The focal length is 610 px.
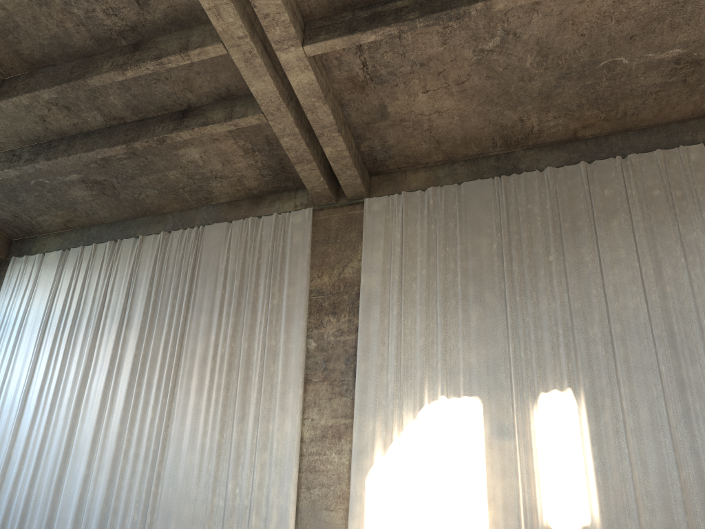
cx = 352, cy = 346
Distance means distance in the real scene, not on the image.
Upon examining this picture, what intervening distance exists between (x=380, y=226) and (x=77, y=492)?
24.4 feet

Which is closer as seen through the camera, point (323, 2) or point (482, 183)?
point (323, 2)

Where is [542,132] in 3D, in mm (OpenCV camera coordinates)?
(3471, -3896, 11031)

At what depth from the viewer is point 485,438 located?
9.23 metres

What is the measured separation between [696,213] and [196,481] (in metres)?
9.37

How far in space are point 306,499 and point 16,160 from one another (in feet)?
28.3

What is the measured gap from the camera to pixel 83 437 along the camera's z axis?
11.6 metres

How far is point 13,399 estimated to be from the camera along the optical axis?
12.5 metres

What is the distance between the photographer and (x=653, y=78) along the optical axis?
9.87 m

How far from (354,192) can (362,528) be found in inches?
252

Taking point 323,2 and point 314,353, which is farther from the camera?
point 314,353

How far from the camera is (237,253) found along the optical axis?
40.4 ft

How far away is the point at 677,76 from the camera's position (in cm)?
981

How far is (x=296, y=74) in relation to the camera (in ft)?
30.8

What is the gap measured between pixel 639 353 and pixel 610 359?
41 cm

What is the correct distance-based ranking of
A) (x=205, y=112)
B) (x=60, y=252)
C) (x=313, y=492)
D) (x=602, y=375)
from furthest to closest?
(x=60, y=252) → (x=205, y=112) → (x=313, y=492) → (x=602, y=375)

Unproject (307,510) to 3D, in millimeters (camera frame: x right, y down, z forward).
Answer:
(-730, 2649, 9794)

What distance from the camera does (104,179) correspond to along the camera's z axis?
1269 centimetres

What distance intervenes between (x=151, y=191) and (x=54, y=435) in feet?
17.8

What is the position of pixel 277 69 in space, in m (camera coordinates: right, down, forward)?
(-1.22, -4.47, 9.77)

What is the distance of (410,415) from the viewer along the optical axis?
385 inches

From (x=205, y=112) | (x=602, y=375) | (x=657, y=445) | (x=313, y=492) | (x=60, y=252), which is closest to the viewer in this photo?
(x=657, y=445)

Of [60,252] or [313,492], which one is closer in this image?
[313,492]
